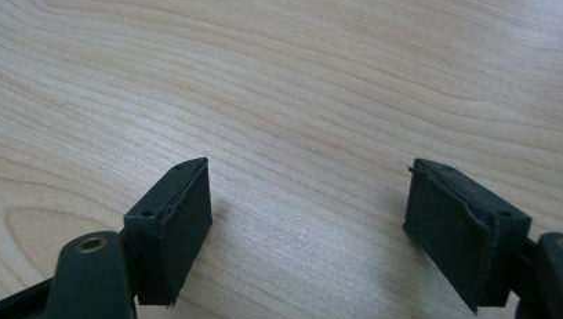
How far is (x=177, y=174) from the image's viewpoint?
80mm

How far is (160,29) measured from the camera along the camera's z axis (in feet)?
0.505

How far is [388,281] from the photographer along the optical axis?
0.307ft

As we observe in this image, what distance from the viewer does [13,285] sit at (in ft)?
0.307

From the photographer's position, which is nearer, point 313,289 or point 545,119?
point 313,289

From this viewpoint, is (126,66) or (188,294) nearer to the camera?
(188,294)

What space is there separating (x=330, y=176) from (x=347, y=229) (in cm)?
2.1

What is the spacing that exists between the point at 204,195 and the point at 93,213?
0.163 ft

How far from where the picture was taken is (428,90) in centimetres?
13.2

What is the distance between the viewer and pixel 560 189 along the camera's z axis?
0.355ft

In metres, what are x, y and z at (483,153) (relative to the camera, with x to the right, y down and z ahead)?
(0.079, -0.002, 0.116)

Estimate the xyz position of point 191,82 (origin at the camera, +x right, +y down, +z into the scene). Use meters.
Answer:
(-0.041, -0.035, 0.136)

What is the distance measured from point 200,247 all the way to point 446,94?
0.390ft

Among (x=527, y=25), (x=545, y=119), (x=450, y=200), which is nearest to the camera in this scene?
(x=450, y=200)

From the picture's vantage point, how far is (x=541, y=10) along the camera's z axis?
0.524 feet

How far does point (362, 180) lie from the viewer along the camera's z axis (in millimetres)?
111

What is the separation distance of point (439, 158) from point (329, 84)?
0.055m

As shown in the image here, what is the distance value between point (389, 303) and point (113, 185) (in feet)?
0.336

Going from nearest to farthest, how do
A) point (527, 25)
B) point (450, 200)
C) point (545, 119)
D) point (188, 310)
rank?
1. point (450, 200)
2. point (188, 310)
3. point (545, 119)
4. point (527, 25)

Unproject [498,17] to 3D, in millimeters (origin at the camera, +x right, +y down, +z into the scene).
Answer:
(116, -76, 157)

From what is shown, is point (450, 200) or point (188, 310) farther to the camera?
point (188, 310)

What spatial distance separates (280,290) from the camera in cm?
9.3
